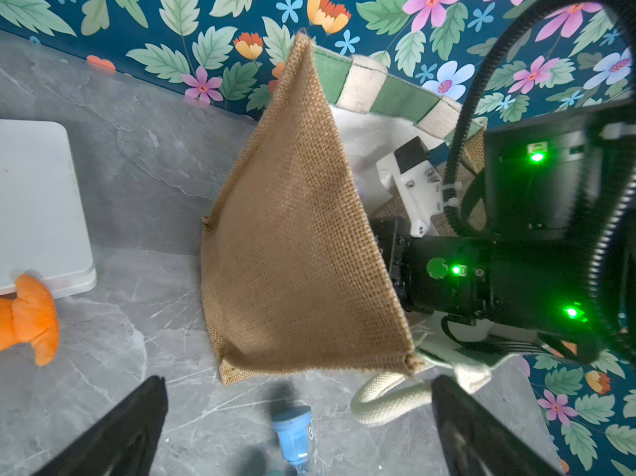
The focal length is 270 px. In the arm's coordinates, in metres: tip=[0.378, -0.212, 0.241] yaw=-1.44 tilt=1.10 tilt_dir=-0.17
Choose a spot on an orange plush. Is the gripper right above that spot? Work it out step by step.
Orange plush: at (18, 320)
Where the gripper would land: (185, 403)
Error right in the picture ≈ -0.132 m
Error up in the picture ≈ 0.046 m
Picture right, in the arm's axes = (cos(yaw), sin(yaw)) = (cos(-1.44), sin(-1.44)) = (0.130, -0.991)
Picture up, in the arm's axes = (-sin(yaw), cos(yaw)) = (0.991, 0.130)
Move = error right * picture right + error up * picture up = -0.132 * (0.130, -0.991) + 0.046 * (0.991, 0.130) = (0.028, 0.137) m
Target = tip + move = (0.378, -0.212) + (0.028, 0.137) = (0.406, -0.075) m
Length of the move = sqrt(0.028^2 + 0.137^2) = 0.140 m
Lined up (within 0.02 m)? 0.140 >= 0.02, so no
